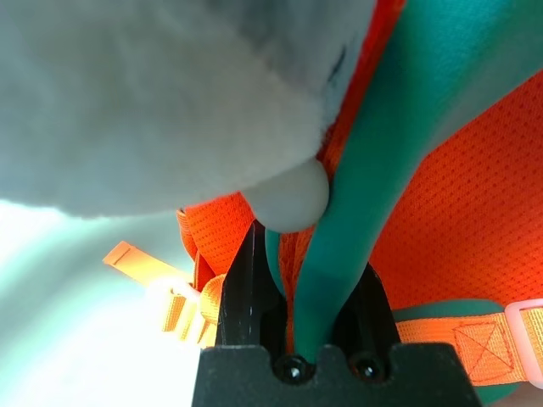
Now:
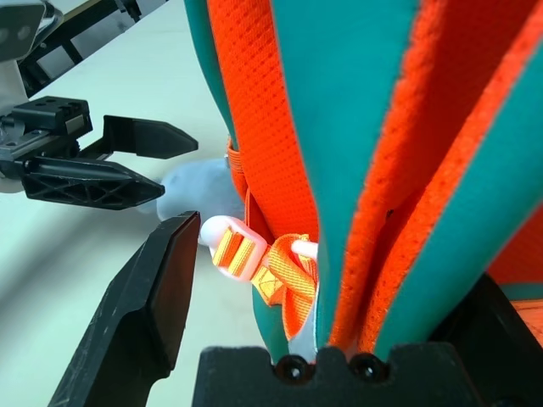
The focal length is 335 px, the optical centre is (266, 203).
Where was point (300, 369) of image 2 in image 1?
on the gripper
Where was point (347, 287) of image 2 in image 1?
moved
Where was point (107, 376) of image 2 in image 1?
on the gripper
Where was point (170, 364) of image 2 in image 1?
on the gripper
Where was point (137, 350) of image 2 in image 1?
on the gripper
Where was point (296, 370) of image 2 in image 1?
on the gripper
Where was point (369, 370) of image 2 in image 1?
on the gripper
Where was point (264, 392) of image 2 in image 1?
on the gripper
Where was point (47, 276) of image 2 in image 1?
out of view
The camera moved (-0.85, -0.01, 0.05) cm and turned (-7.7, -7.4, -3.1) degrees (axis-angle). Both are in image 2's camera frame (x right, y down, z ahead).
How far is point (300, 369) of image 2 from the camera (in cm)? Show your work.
Match in image 1: it moves with the camera, so can't triangulate
Depth by eye ≈ 6.2 cm
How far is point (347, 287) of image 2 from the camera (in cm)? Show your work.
Match in image 1: it moved, so can't triangulate
Depth by eye ≈ 9.0 cm
